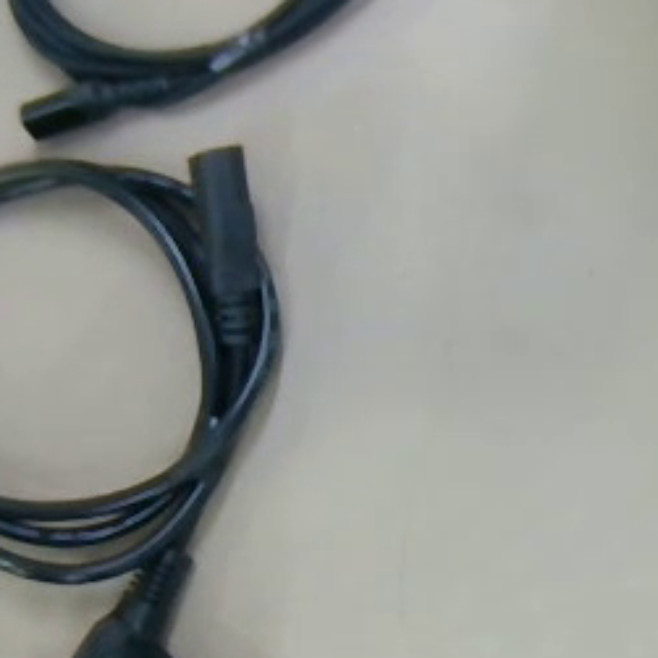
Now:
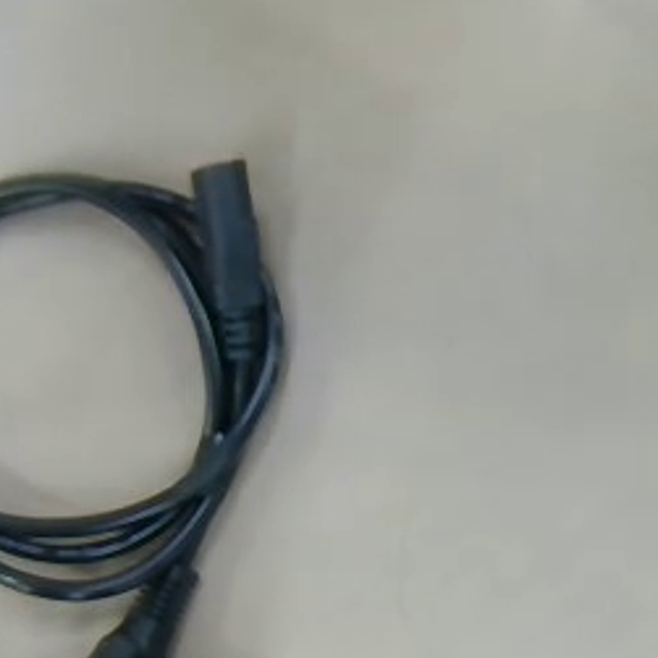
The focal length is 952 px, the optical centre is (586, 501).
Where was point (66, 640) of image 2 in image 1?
[63, 633]
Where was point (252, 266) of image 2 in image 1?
[251, 251]
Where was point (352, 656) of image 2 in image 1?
[348, 645]
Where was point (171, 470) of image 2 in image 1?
[166, 454]
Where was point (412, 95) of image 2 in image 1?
[413, 84]
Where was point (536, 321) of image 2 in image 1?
[535, 308]
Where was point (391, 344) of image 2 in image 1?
[390, 331]
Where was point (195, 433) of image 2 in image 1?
[190, 418]
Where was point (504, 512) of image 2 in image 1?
[502, 500]
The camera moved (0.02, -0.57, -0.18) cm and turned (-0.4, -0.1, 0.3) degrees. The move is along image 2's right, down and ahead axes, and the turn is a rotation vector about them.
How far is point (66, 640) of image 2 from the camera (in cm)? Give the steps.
In image 1: (63, 633)
Lens distortion: too large to triangulate
Depth ≈ 28.6 cm
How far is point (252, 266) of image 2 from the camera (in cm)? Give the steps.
In image 1: (251, 251)
Lens distortion: too large to triangulate
Depth ≈ 26.7 cm
